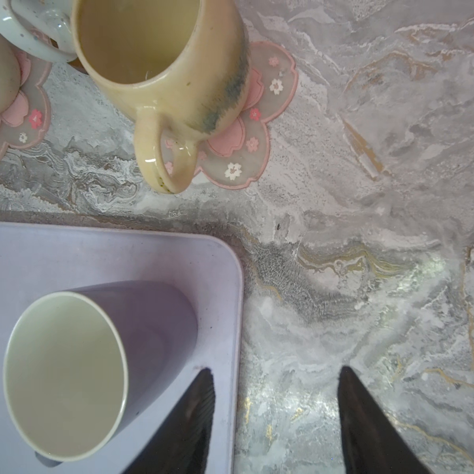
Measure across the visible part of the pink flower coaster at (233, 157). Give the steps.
Physical size: about 12.0 cm
Edge pixels: (217, 184), (286, 51)
Size in pixels = sqrt((286 - 217)^2 + (184 - 51)^2) = 150 px
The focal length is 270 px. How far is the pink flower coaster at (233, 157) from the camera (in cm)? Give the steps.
Distance from the camera = focal length * physical size / size in pixels = 270 * 12.0 / 150 = 21.6 cm
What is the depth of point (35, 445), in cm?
15.1
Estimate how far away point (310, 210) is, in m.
0.214
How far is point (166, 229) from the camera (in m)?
0.240
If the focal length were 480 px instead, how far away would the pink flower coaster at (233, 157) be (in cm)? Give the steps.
Distance from the camera = focal length * physical size / size in pixels = 480 * 12.0 / 150 = 38.4 cm
